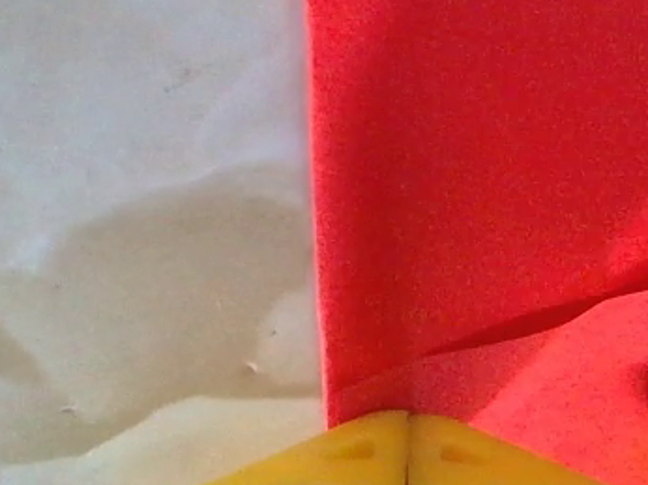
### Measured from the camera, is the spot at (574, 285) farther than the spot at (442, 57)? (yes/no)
Yes.

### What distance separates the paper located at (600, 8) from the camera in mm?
81

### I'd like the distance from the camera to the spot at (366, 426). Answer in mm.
87

